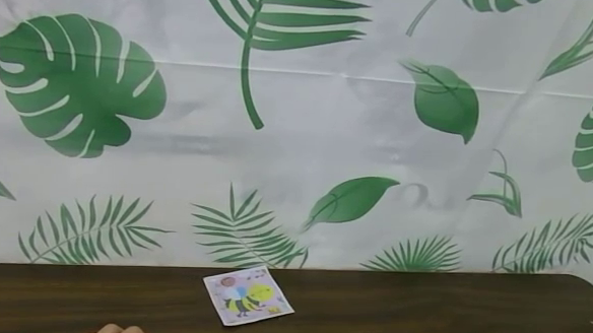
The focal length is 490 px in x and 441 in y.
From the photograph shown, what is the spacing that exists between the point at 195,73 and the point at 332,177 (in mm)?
191

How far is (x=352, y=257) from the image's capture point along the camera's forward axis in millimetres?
617

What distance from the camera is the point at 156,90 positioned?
1.498 feet

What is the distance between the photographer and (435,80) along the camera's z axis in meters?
0.50

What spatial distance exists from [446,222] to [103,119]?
41.8cm

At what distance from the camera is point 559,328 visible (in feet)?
1.94

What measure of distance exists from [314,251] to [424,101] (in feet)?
0.77

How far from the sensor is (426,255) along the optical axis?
2.083ft

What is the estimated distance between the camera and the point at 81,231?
0.53 meters

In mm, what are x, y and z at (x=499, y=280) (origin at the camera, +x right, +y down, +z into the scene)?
(280, 175, 668)

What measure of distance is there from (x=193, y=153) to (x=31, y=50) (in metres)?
0.17

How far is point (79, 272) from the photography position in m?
0.55

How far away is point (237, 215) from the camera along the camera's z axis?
549mm

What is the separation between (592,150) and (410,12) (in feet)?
1.03

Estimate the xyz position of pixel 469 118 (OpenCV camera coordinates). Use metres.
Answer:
(0.181, -0.054, 0.532)

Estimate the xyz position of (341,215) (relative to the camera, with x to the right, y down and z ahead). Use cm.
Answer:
(5.3, 6.5, 57.4)

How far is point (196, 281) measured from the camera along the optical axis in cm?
55.5
